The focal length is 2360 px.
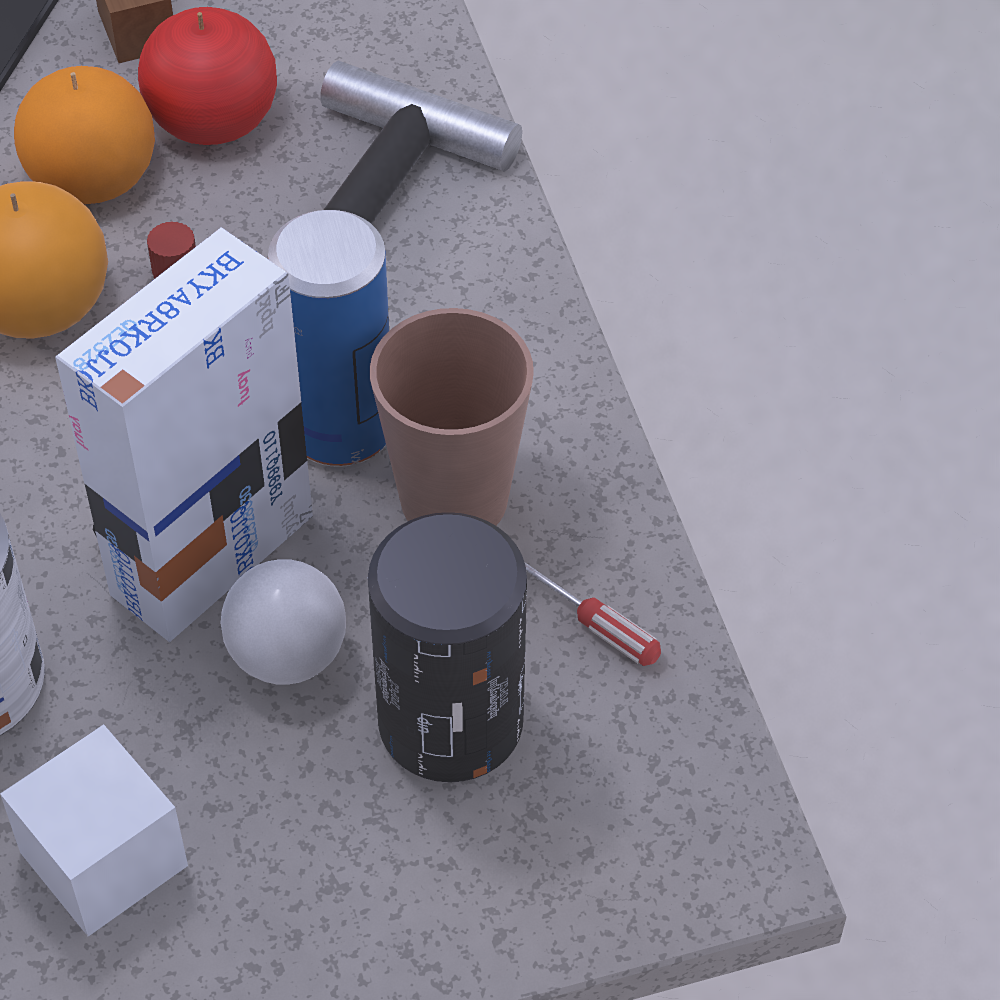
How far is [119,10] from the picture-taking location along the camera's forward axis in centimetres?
129.9

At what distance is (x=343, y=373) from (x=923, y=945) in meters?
0.93

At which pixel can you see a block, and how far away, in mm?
[95,829], 982 mm

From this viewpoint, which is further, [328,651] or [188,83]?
[188,83]

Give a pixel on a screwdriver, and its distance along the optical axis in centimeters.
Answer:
[609,625], 109.0 centimeters

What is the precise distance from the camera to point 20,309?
1.16 meters

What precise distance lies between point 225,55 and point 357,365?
0.774 ft

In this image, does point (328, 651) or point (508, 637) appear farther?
point (328, 651)

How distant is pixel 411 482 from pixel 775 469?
1044mm

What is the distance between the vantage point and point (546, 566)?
112.6cm

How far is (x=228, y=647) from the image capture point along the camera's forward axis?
41.80 inches

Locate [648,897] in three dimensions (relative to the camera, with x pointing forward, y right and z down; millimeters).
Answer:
(1023, 64, 172)

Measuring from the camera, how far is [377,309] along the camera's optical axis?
1080mm

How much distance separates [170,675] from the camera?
1.09 metres

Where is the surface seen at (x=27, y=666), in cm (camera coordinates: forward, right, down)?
(105.3, -21.1, 7.4)

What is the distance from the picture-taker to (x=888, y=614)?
2.01m

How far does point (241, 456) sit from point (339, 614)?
0.08 meters

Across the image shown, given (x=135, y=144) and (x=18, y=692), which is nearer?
(x=18, y=692)

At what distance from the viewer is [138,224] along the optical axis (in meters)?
1.25
